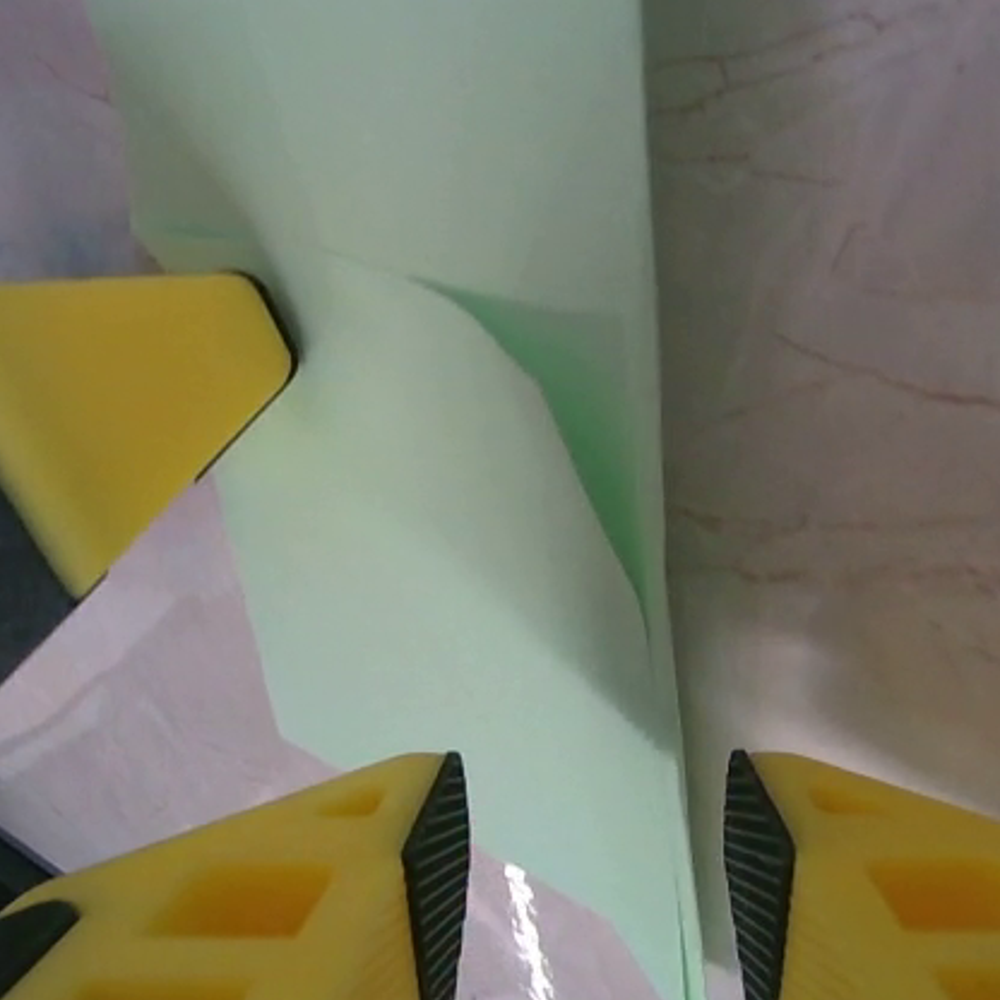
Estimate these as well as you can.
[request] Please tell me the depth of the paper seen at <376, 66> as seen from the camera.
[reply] about 99 millimetres
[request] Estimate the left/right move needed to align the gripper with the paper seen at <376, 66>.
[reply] left by 23 millimetres
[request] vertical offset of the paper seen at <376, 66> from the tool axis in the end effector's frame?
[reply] up by 64 millimetres
